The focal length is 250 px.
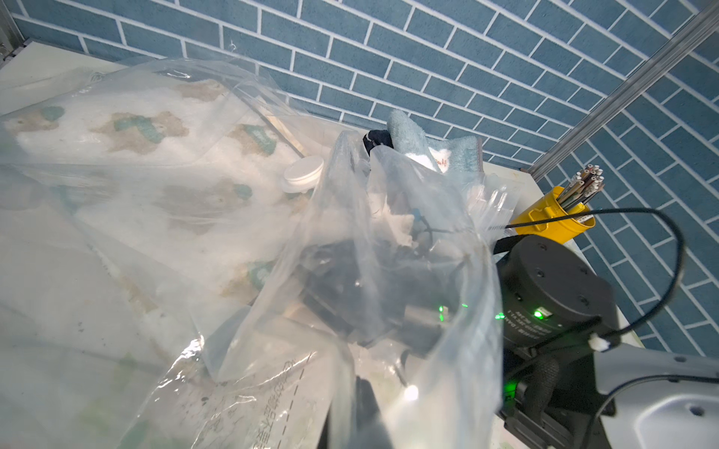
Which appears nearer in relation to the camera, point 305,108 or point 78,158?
point 78,158

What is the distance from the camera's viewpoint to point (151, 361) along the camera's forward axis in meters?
0.234

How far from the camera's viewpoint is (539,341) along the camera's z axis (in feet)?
0.638

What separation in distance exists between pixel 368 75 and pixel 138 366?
1.795ft

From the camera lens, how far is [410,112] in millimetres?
578

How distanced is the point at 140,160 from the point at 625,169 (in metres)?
0.953

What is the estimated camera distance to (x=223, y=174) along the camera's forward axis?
1.066 ft

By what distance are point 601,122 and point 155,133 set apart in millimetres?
946

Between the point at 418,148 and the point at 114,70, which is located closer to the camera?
the point at 418,148

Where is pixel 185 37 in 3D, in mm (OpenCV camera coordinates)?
(-278, -318, 423)

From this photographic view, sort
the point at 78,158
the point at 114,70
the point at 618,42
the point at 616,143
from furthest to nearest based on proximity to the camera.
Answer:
1. the point at 616,143
2. the point at 618,42
3. the point at 114,70
4. the point at 78,158

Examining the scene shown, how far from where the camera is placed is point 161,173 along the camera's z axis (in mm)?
296

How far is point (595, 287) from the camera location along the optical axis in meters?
0.182

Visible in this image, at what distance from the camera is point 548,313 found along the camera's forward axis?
17.6 centimetres

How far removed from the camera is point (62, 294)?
23.7 centimetres

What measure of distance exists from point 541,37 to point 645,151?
1.163 ft

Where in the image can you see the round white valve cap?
[300, 174]

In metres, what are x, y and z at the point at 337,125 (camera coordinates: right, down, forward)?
(-0.031, -0.231, 0.548)
